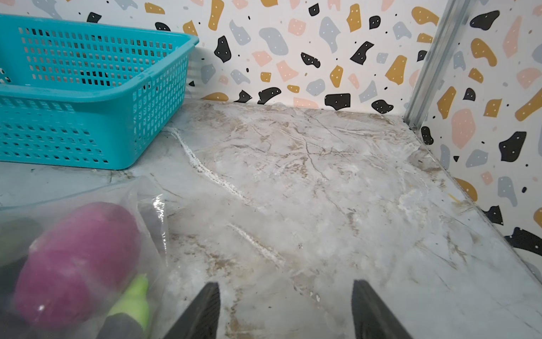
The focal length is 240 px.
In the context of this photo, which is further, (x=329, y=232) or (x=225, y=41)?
(x=225, y=41)

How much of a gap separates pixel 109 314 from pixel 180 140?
22.8 centimetres

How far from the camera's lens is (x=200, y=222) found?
248mm

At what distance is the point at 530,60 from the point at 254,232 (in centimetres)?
40.7

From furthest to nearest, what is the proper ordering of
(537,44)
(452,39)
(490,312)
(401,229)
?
(452,39) → (537,44) → (401,229) → (490,312)

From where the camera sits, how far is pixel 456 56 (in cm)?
40.0

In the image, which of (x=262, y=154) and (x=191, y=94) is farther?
(x=191, y=94)

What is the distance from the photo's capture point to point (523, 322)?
18.6 centimetres

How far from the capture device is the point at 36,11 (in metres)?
0.432

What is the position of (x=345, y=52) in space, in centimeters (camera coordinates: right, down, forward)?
(14.6, -21.3, 44.4)

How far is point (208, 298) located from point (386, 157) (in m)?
0.338

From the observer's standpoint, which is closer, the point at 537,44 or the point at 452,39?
the point at 537,44

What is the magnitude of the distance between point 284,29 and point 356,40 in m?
0.137

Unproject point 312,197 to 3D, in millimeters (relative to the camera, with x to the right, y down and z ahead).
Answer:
(50, 31, 282)

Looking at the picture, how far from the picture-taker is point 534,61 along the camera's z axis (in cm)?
27.8

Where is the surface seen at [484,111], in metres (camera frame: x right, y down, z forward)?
(0.333, -0.085, 0.345)

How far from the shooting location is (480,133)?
0.351 meters

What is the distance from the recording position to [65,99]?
0.205 meters

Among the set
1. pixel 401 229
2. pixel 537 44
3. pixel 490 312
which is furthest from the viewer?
pixel 537 44

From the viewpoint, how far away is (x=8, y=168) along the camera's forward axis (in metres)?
0.294

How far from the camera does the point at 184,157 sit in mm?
325

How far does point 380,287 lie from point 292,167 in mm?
167

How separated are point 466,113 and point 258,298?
42.9 cm
